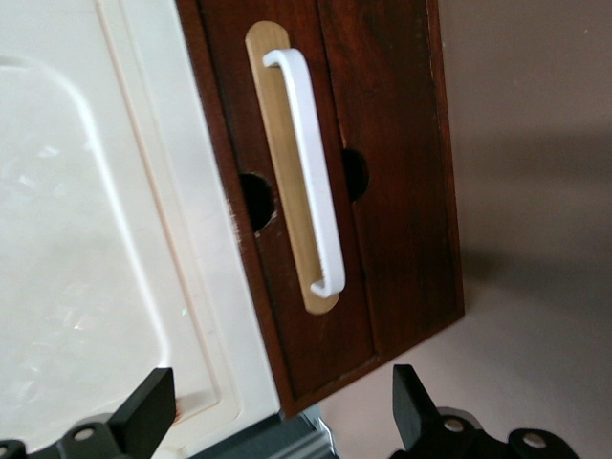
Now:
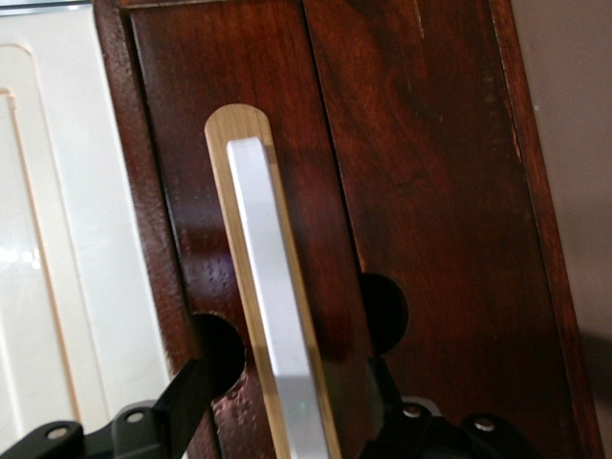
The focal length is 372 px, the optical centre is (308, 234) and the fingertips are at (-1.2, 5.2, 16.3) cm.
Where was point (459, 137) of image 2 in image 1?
[400, 60]
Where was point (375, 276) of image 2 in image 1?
[351, 151]
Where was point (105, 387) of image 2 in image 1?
[187, 224]
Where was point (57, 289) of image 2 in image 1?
[149, 156]
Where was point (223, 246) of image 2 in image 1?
[260, 127]
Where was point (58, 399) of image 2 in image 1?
[157, 231]
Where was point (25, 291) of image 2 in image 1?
[126, 161]
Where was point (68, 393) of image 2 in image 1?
[162, 227]
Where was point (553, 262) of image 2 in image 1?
[445, 147]
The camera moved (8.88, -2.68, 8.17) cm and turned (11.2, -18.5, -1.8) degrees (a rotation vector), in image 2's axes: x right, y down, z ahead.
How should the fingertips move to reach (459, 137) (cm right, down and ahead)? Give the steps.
In image 1: (400, 60)
Lens distortion: small
With the camera's turn undone = (400, 60) rotated by (-11.2, 18.5, 1.8) degrees = (536, 130)
Parallax in x = 536 - 459 = 77 px
Pixels from centre = 536 - 308 = 228 px
Depth = (focal length · move right - pixels from centre · move ahead) / parallax = (372 · 8.88 - 228 · 8.17) / 77 = (3303.36 - 1862.76) / 77 = 1440.6 / 77 = 18.7 cm
Right of the camera = (x - centre x) · depth / focal length = (459 - 308) · 18.7 / 372 = 7.6 cm
Down from the camera = (y - centre y) · depth / focal length = (137 - 234) · 18.7 / 372 = -4.9 cm
From the fingertips = (right, down, depth) - fingertips = (7.6, -4.9, 18.7) - (-1.2, 5.2, 16.3) = (8.8, -10.1, 2.4) cm
Between the fingers? no
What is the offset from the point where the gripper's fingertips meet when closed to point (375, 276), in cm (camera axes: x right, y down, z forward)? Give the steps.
In image 1: (351, 151)
Lens distortion: small
With the camera's turn undone = (351, 151) rotated by (-11.2, 18.5, 1.8) degrees = (481, 225)
Parallax in x = 481 - 375 = 106 px
Pixels from centre = 481 - 308 = 173 px
Depth = (focal length · move right - pixels from centre · move ahead) / parallax = (372 · 8.88 - 173 · 8.17) / 106 = (3303.36 - 1413.41) / 106 = 1889.95 / 106 = 17.8 cm
Right of the camera = (x - centre x) · depth / focal length = (375 - 308) · 17.8 / 372 = 3.2 cm
Down from the camera = (y - centre y) · depth / focal length = (276 - 234) · 17.8 / 372 = 2.0 cm
From the fingertips = (right, down, depth) - fingertips = (3.2, 2.0, 17.8) - (-1.2, 5.2, 16.3) = (4.4, -3.2, 1.5) cm
Between the fingers? no
